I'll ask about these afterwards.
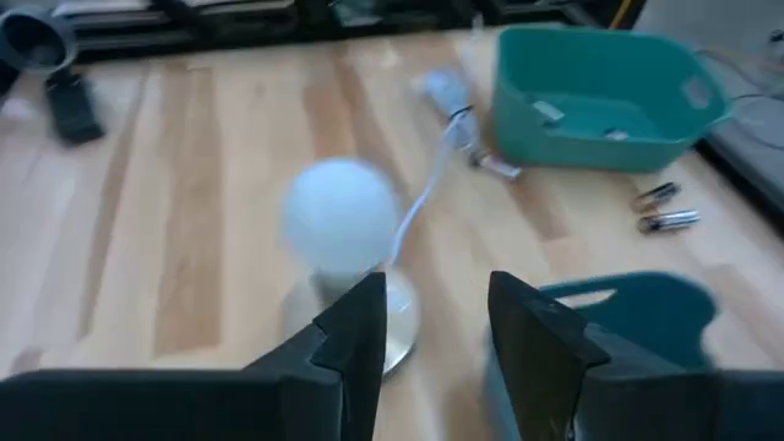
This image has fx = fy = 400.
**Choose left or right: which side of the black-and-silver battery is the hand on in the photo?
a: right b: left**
b: left

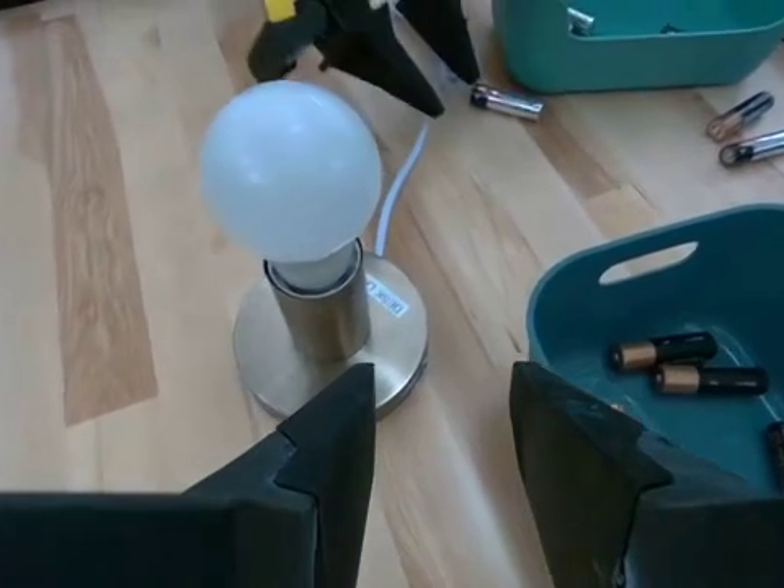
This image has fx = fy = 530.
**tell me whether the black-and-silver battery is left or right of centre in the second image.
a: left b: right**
b: right

